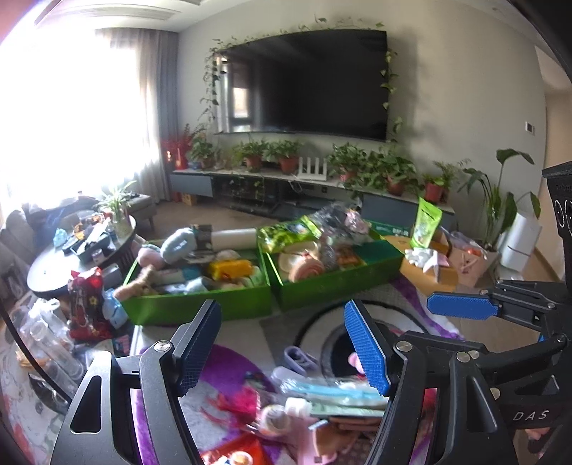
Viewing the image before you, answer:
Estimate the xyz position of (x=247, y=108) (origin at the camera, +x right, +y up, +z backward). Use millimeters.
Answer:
(-330, 1230, -1704)

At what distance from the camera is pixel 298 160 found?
167.2cm

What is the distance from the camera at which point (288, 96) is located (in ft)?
4.906

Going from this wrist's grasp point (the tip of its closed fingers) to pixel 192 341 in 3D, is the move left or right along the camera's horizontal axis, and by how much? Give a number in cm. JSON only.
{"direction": "left", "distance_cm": 3.7}

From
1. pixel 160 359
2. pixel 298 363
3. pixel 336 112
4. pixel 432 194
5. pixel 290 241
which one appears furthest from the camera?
pixel 336 112

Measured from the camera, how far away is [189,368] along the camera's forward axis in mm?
70

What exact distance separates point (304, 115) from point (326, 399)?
1.786m

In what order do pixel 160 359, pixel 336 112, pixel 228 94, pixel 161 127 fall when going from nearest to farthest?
pixel 160 359, pixel 336 112, pixel 228 94, pixel 161 127

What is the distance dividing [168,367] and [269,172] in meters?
1.846

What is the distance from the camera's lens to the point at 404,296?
1.313 ft

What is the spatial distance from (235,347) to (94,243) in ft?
2.684

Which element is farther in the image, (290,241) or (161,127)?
(161,127)

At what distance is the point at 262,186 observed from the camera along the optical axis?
5.842ft

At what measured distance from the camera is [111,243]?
0.776 metres

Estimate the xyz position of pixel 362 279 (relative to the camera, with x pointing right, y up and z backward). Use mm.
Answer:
(151, -67, -404)

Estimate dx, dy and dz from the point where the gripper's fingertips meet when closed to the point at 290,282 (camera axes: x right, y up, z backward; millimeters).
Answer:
(11, -26, -222)

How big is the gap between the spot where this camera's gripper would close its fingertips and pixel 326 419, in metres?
0.169

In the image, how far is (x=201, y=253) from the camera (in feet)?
1.442

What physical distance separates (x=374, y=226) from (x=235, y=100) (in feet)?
5.445

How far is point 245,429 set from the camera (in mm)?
187

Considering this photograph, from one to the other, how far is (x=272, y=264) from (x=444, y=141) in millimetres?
1628

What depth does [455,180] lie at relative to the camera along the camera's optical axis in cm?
121.0

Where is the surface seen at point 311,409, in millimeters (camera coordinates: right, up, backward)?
(29, -178, -189)

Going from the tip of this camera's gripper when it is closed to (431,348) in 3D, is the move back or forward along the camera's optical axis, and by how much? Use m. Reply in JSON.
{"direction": "back", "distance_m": 0.044}

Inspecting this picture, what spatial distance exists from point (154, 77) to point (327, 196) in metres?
2.405

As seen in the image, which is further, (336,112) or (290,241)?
(336,112)

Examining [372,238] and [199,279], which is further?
[372,238]
